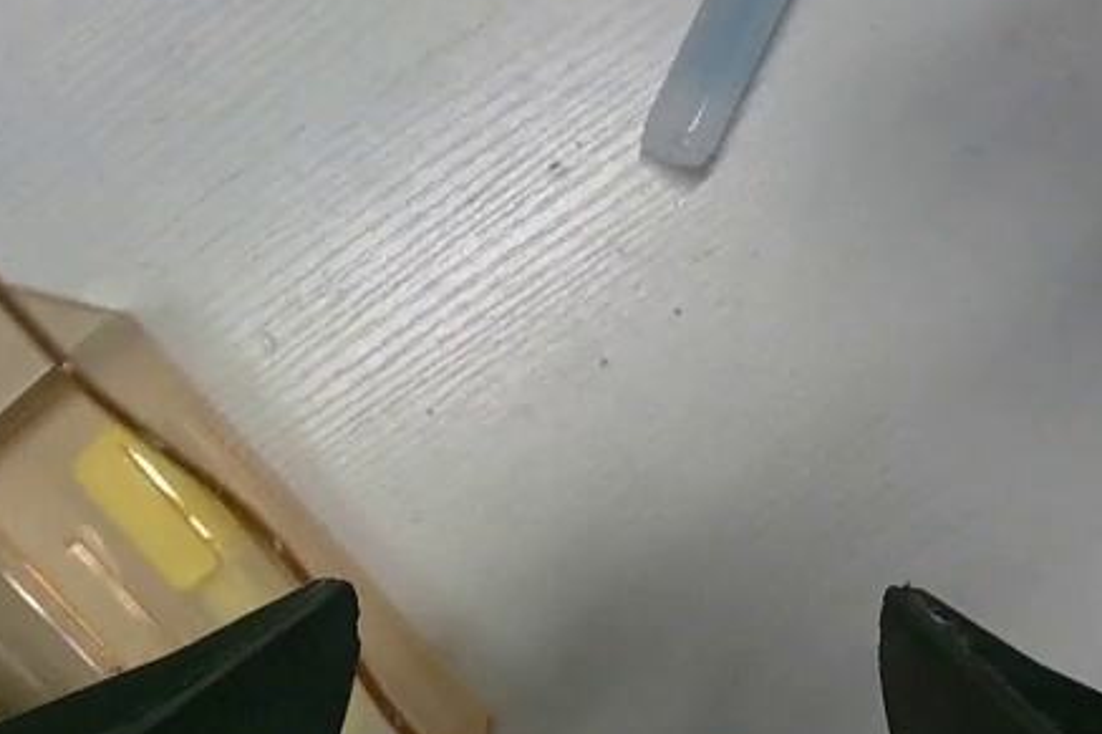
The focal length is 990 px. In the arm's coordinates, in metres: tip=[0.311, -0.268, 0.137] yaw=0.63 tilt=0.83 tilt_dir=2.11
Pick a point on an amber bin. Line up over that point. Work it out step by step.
Amber bin: at (71, 520)
Spot straight below the gripper: (589, 529)
Offset right in the image: about -0.138 m
Offset up in the image: about 0.004 m
Image right, in the arm's axes = (cos(yaw), sin(yaw)) = (cos(0.63), sin(0.63)) = (0.808, 0.589)
Image up, in the arm's axes = (-sin(yaw), cos(yaw)) = (-0.589, 0.808)
Move = offset right * image right + offset up * image up = -0.138 * (0.808, 0.589) + 0.004 * (-0.589, 0.808) = (-0.114, -0.078) m
New position = tip + move = (0.311, -0.268) + (-0.114, -0.078) = (0.197, -0.346) m
Distance to move = sqrt((-0.114)^2 + (-0.078)^2) = 0.138 m
Lined up before moving (within 0.02 m)? 0.138 >= 0.02, so no
